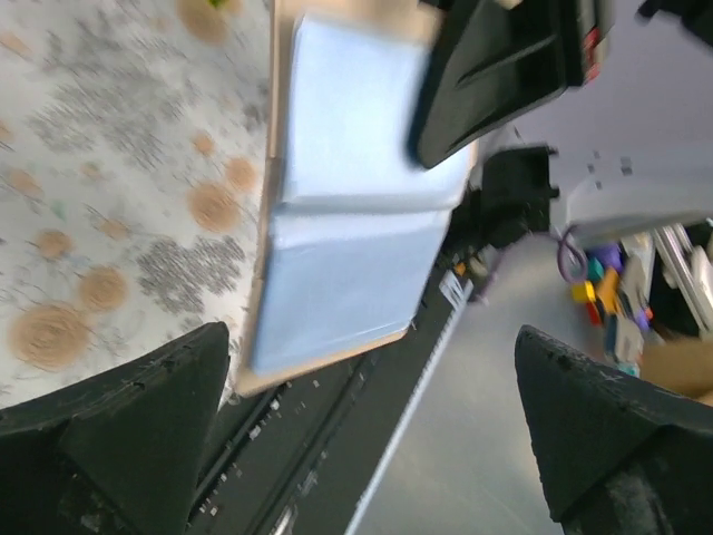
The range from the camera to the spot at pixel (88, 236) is 320 millimetres.
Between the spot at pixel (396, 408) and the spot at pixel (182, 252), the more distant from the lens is the spot at pixel (396, 408).
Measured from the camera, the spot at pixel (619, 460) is 81 millimetres away.
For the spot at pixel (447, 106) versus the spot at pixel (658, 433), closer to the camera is the spot at pixel (658, 433).
